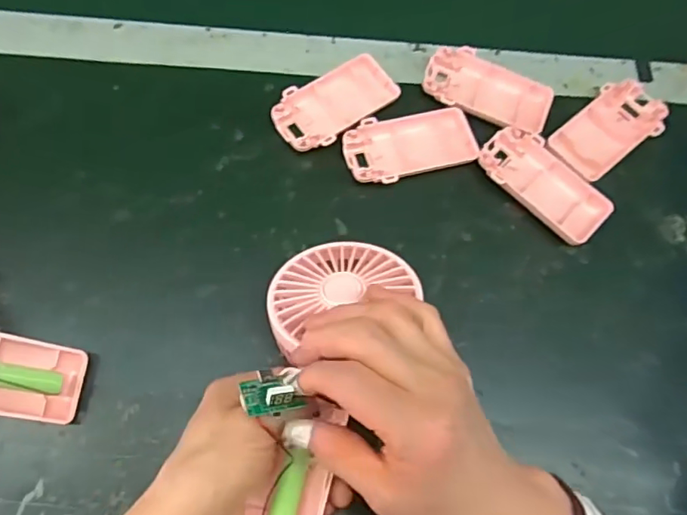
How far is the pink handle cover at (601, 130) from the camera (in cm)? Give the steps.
Opposite edges: (563, 161), (643, 87)
Actual size ~ 8.3 cm
Apparent size = sqrt((643 - 563)**2 + (161 - 87)**2) = 109 px
Focal length ~ 530 px
Depth = focal length * actual size / apparent size = 530 * 8.3 / 109 = 40.4 cm
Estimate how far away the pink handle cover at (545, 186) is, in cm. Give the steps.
Opposite edges: (491, 137), (596, 230)
Actual size ~ 10.3 cm
Apparent size = sqrt((596 - 491)**2 + (230 - 137)**2) = 140 px
Depth = focal length * actual size / apparent size = 530 * 10.3 / 140 = 39.0 cm
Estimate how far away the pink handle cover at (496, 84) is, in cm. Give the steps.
Opposite edges: (427, 63), (549, 112)
Actual size ~ 10.1 cm
Apparent size = sqrt((549 - 427)**2 + (112 - 63)**2) = 131 px
Depth = focal length * actual size / apparent size = 530 * 10.1 / 131 = 40.9 cm
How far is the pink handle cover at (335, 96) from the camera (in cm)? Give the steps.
Opposite edges: (280, 135), (381, 66)
Actual size ~ 9.3 cm
Apparent size = sqrt((381 - 280)**2 + (135 - 66)**2) = 122 px
Depth = focal length * actual size / apparent size = 530 * 9.3 / 122 = 40.4 cm
